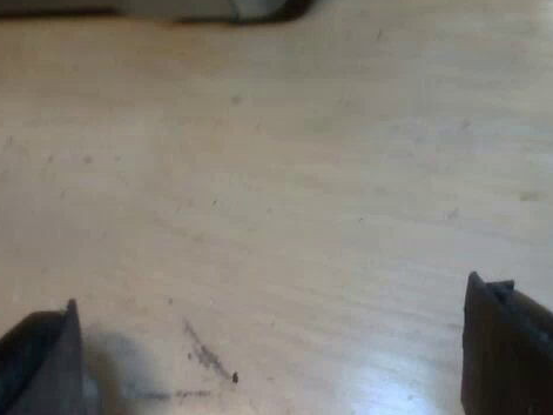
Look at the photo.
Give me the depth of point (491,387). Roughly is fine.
4 inches

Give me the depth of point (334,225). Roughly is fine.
12 inches

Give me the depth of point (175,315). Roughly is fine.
13 inches

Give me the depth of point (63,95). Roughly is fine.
15 inches

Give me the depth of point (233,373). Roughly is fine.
12 inches

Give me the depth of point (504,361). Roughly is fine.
4 inches

